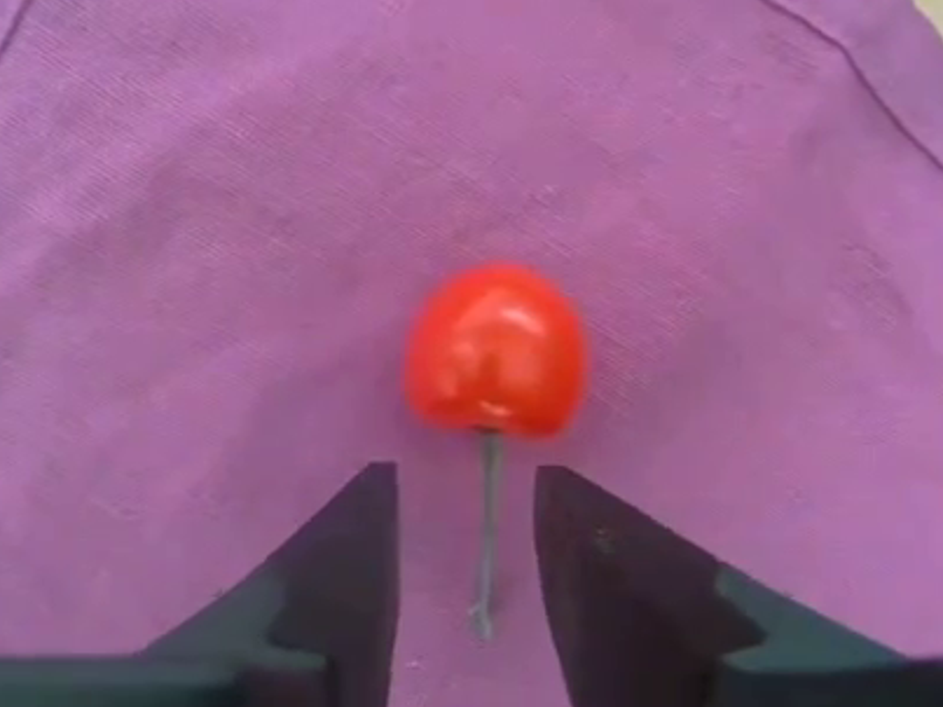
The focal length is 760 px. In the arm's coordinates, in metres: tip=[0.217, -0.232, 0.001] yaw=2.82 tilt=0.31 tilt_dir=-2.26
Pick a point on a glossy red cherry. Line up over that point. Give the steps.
Glossy red cherry: at (494, 352)
Going straight down, the gripper lands at: (470, 490)
Offset right in the image: about 0.000 m
Offset up in the image: about 0.022 m
Image right, in the arm's axes = (cos(yaw), sin(yaw)) = (cos(2.82), sin(2.82)) = (-0.949, 0.316)
Image up, in the arm's axes = (-sin(yaw), cos(yaw)) = (-0.316, -0.949)
Move = offset right * image right + offset up * image up = 0.000 * (-0.949, 0.316) + 0.022 * (-0.316, -0.949) = (-0.007, -0.021) m
Goal = tip + move = (0.217, -0.232) + (-0.007, -0.021) = (0.210, -0.253) m
Distance to move = sqrt((-0.007)^2 + (-0.021)^2) = 0.022 m
Lined up already (within 0.02 m)? 0.022 >= 0.02, so no
